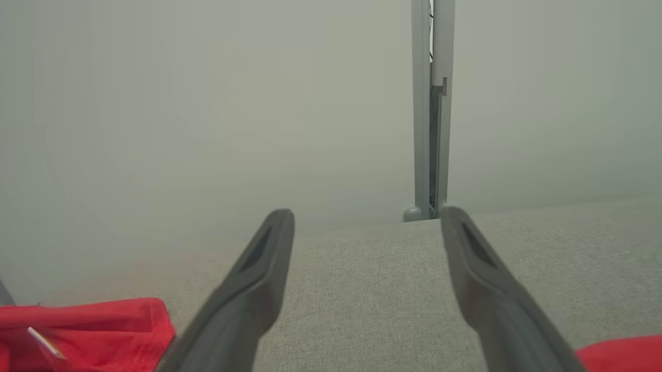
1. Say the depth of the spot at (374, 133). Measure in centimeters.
Depth: 71 centimeters.
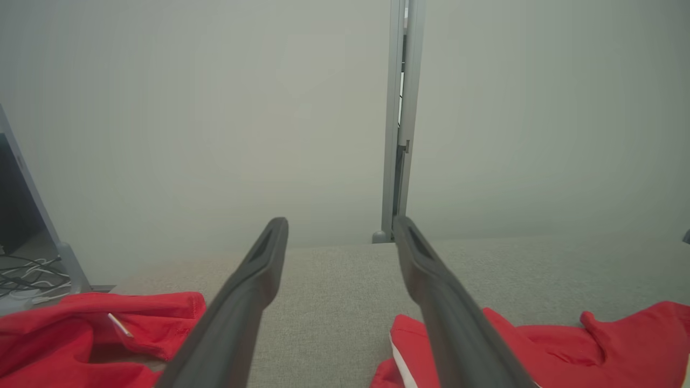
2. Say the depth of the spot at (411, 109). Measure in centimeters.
Depth: 65 centimeters.
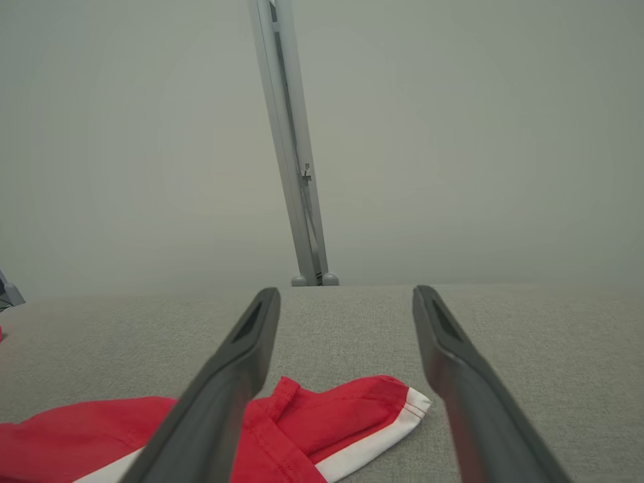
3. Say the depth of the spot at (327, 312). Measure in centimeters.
Depth: 42 centimeters.
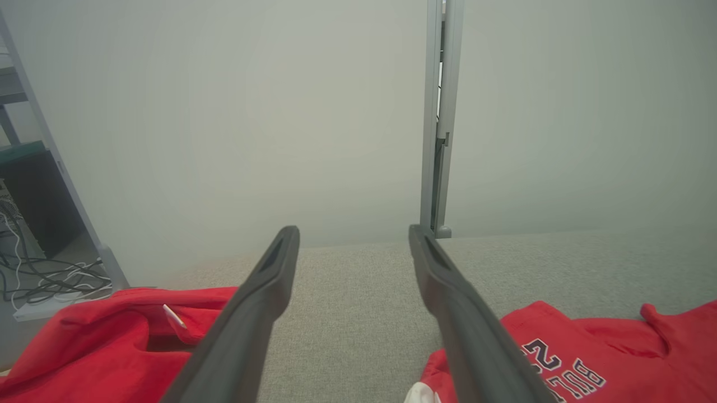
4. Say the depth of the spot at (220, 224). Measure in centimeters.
Depth: 79 centimeters.
